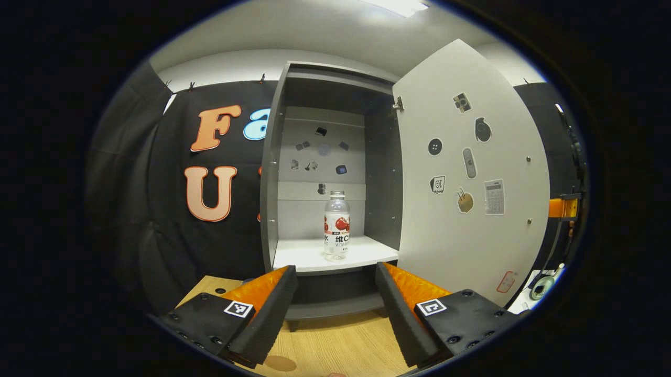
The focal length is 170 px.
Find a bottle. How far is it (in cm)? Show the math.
Pixel: (336, 210)
Edges: (324, 225), (349, 225)
Size in pixels = 349 - 324 = 25 px
True size ≈ 6.2 cm
Distance from the camera = focal length × true size / size in pixels = 170 × 6.2 / 25 = 42.2 cm
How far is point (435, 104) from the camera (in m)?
0.281
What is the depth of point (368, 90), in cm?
44.4
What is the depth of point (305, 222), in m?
0.618
